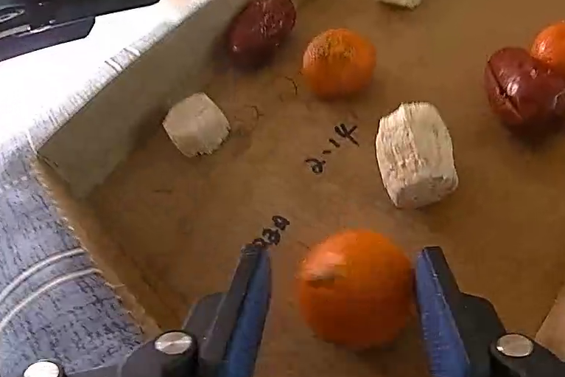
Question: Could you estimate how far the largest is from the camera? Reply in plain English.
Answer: That's 14.5 cm.

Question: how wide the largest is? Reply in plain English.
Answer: About 2.6 cm, judging by the image.

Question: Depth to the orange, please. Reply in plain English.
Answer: About 11.5 cm.

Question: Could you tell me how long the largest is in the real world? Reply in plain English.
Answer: close to 3.7 cm

